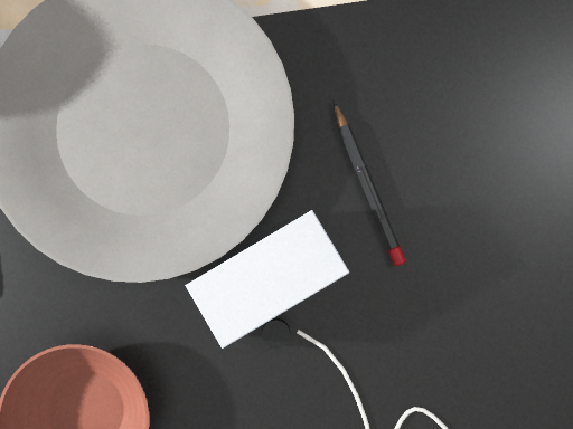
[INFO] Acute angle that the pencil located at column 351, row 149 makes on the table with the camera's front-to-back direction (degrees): 17
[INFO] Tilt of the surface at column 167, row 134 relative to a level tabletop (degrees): 0
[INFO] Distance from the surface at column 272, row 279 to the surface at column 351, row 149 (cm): 12.1
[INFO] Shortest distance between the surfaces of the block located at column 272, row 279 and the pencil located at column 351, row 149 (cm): 3.7
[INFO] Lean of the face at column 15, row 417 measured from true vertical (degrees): 36
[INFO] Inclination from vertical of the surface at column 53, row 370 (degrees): 47
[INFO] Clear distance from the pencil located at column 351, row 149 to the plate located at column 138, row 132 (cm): 3.6
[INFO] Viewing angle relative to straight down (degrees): 3
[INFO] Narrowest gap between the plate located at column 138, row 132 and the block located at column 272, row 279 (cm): 0.5
